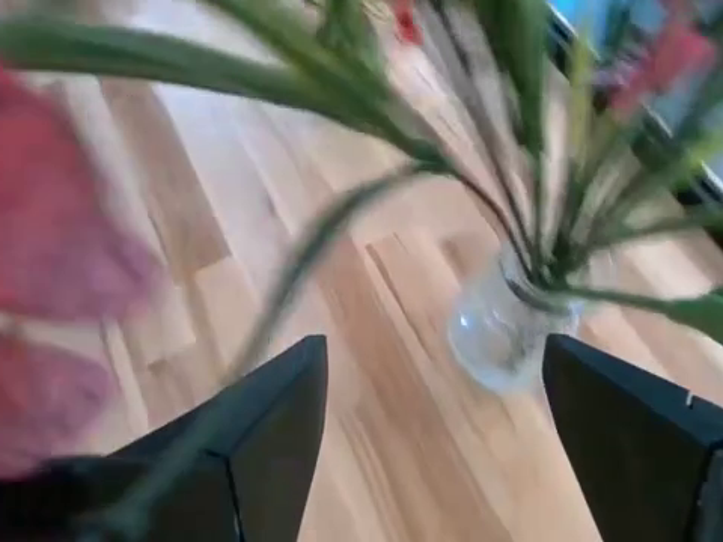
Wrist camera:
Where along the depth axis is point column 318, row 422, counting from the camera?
~9.7 cm

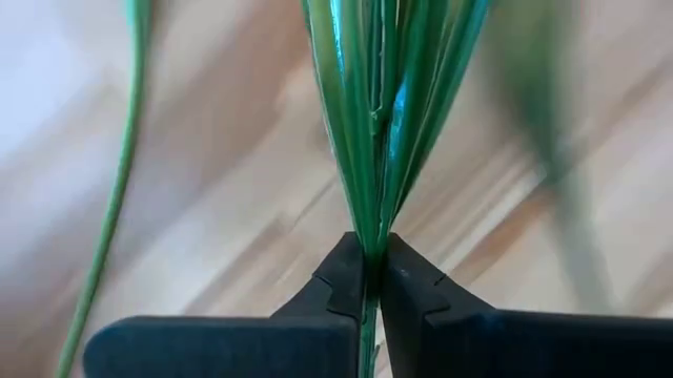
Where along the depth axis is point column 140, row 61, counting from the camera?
~15.8 cm

